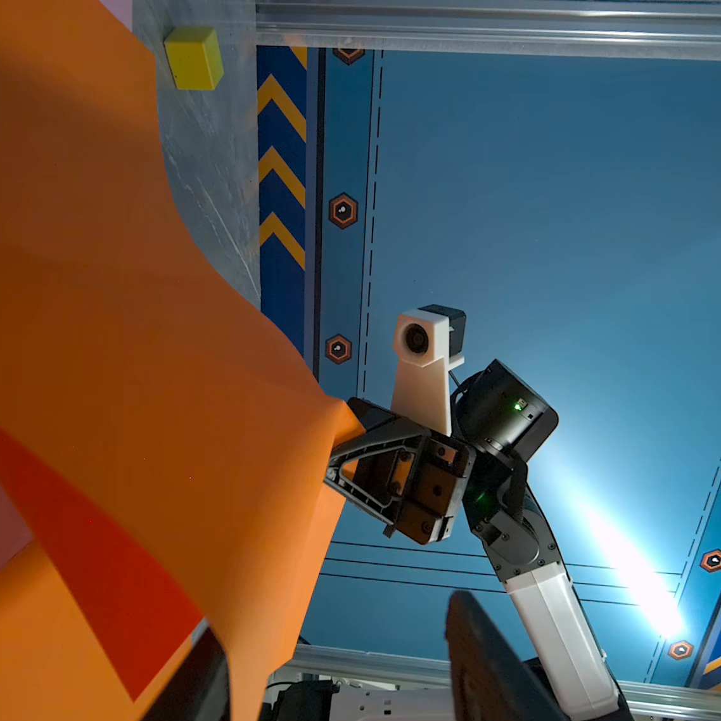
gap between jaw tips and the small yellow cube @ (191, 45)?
358 mm
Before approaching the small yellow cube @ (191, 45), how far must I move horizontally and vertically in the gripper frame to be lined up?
left 115 mm, then up 146 mm
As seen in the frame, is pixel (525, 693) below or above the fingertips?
below
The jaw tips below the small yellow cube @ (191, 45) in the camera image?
yes
